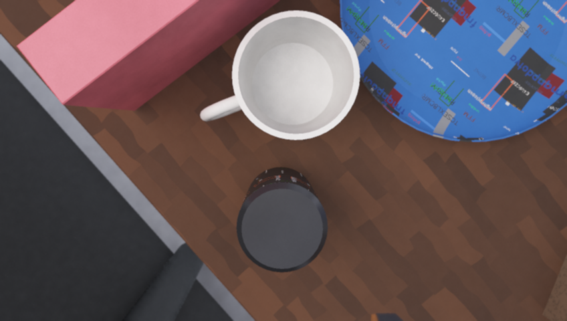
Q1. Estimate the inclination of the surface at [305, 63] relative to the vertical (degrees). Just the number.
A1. 90

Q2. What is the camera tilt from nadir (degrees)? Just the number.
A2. 5

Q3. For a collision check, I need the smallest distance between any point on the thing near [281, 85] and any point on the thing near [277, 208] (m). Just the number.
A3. 0.030

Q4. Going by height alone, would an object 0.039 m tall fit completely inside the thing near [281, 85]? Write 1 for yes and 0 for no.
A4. 1

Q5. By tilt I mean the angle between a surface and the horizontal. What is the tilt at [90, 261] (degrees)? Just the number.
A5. 90

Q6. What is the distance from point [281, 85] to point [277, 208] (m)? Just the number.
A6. 0.149

